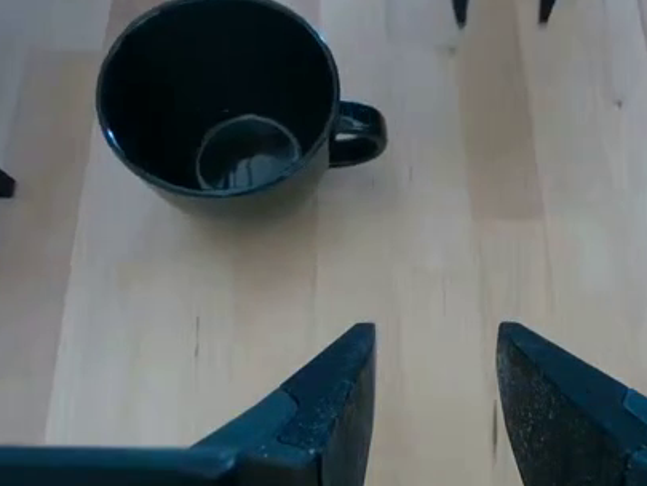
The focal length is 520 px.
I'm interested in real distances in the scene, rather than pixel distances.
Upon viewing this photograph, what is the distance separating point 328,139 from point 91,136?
0.175 meters

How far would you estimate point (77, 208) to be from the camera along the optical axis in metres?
0.321

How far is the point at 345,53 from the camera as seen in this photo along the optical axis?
13.85 inches

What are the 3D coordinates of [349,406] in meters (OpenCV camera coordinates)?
(0.004, 0.023, 0.071)

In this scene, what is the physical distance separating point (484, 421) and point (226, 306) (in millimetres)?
157

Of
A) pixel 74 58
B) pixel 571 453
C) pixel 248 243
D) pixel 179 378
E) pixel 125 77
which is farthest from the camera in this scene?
pixel 74 58

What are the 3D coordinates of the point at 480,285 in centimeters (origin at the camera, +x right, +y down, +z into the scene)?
(9.2, 2.5, 29.6)

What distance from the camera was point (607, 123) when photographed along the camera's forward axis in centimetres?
32.9

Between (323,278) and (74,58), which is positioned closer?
(323,278)

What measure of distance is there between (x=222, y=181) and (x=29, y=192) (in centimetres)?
11.3

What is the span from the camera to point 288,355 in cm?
28.8

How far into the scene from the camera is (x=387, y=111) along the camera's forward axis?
337 millimetres

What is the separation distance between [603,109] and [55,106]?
357 mm

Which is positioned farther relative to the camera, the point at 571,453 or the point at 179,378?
the point at 179,378

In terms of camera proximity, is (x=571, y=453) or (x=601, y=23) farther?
(x=601, y=23)

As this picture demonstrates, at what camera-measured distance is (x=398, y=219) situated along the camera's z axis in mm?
311

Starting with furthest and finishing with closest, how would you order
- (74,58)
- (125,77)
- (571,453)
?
(74,58)
(125,77)
(571,453)

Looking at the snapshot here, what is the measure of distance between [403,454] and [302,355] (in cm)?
7.5

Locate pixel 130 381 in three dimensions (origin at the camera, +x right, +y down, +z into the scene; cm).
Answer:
(-10.2, 7.4, 28.7)

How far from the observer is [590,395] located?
0.068 m

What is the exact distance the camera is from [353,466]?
78 millimetres

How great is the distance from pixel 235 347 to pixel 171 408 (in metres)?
0.044

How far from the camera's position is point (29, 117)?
13.47 inches
